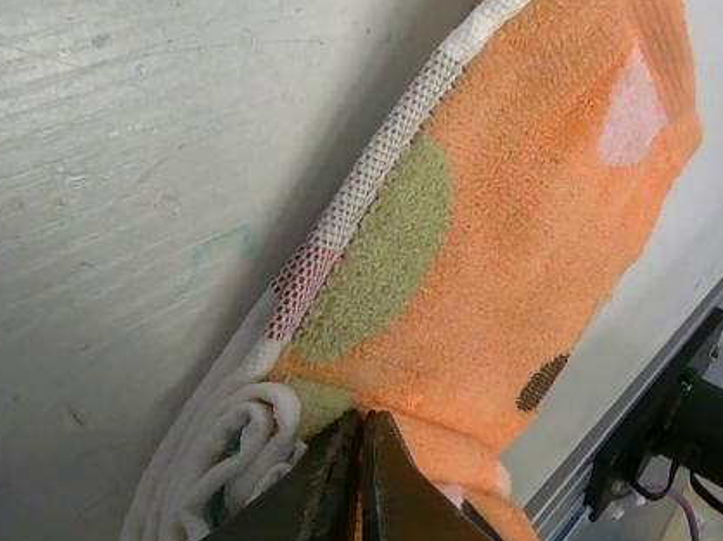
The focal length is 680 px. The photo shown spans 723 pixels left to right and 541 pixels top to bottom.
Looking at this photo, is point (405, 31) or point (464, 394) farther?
point (464, 394)

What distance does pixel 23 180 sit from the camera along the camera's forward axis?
87mm

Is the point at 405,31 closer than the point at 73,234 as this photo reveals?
No

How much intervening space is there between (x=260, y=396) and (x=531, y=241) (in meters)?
0.077

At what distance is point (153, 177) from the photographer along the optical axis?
0.101m

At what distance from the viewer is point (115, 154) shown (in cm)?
9.5

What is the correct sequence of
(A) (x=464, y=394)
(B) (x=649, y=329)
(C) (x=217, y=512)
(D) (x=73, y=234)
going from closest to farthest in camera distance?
(D) (x=73, y=234)
(C) (x=217, y=512)
(A) (x=464, y=394)
(B) (x=649, y=329)

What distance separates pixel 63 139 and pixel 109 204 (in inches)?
0.45

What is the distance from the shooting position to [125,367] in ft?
0.362

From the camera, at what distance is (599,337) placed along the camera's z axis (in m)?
0.310

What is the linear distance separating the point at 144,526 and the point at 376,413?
0.160 ft

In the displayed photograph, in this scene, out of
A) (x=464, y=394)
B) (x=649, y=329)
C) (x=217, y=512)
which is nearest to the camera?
(x=217, y=512)

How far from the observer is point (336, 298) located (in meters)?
0.125

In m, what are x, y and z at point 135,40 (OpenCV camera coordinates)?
(-0.029, -0.030, 0.091)

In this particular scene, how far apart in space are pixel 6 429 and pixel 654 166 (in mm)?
170

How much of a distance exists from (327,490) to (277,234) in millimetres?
49

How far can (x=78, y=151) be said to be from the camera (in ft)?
0.299

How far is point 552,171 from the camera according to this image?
0.500ft

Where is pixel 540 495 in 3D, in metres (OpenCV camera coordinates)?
(0.095, 0.119, 0.346)

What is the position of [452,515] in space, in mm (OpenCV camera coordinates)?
(12, 32, 86)

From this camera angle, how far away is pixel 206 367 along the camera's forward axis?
12.4 centimetres

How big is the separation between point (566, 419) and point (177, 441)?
0.814 feet

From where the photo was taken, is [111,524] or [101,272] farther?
[111,524]
